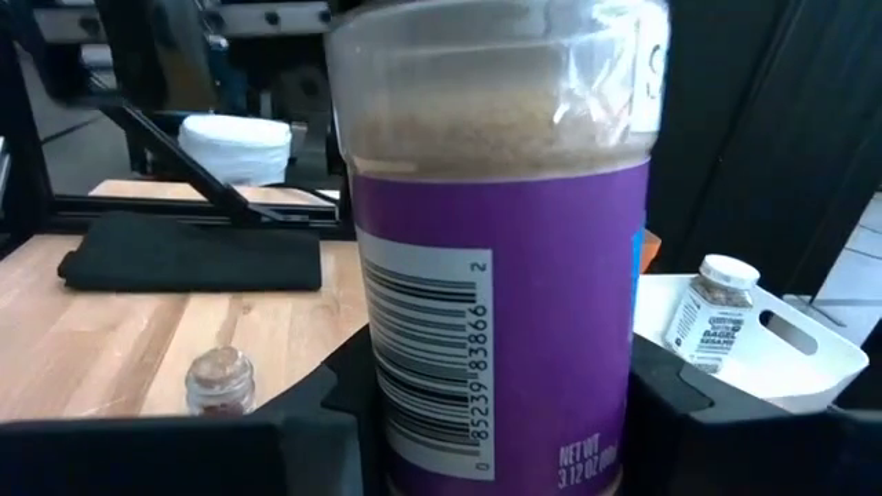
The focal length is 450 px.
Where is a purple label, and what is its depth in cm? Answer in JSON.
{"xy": [498, 261], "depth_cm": 5.8}
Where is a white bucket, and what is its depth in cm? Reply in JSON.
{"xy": [791, 364], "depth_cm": 40.1}
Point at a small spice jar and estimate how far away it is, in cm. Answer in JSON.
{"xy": [714, 309], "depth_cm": 39.7}
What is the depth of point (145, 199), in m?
0.563
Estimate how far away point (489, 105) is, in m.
0.054
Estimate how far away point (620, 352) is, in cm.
6.7
